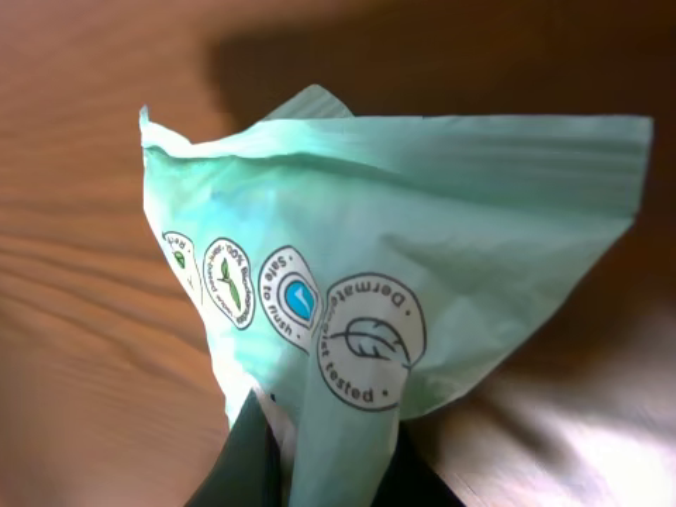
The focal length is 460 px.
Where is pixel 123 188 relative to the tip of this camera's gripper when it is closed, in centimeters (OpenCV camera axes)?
(-5.8, -5.4, 3.9)

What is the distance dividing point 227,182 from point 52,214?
112 mm

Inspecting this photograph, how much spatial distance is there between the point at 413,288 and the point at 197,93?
0.074 m

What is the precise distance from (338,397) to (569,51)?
6.1 centimetres

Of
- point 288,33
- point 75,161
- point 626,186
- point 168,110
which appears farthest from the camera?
point 75,161

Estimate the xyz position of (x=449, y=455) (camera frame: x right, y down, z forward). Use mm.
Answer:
(25, 45, 104)

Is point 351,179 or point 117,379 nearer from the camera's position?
point 351,179

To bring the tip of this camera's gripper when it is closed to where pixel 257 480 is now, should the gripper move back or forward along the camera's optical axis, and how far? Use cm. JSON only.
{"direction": "back", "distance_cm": 3.6}

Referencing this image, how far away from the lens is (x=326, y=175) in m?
0.078

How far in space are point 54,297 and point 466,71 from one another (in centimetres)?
18.3

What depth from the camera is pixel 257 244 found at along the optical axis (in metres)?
0.080

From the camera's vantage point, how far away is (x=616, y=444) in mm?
85

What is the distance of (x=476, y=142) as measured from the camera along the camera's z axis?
6.9cm

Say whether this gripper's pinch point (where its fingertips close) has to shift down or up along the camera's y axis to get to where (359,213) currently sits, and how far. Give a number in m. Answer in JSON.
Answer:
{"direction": "up", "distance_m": 0.041}

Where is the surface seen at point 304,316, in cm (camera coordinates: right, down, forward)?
(-0.5, 1.0, 7.4)

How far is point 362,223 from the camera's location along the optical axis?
0.236 feet

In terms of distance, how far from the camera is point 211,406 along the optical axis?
14.7 centimetres

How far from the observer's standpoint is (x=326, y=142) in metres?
0.078

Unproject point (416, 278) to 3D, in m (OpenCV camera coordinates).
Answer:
(0.011, 0.004, 0.068)

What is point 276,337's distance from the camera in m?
0.077

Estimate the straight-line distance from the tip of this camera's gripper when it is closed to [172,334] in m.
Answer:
0.070

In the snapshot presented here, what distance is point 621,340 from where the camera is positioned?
7.8 centimetres

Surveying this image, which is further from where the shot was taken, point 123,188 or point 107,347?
point 107,347

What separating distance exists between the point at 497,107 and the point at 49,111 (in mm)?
138

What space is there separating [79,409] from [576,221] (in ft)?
0.735

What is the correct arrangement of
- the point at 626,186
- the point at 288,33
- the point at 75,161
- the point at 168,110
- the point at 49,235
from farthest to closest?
the point at 49,235 → the point at 75,161 → the point at 168,110 → the point at 288,33 → the point at 626,186

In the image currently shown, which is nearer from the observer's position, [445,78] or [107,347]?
[445,78]
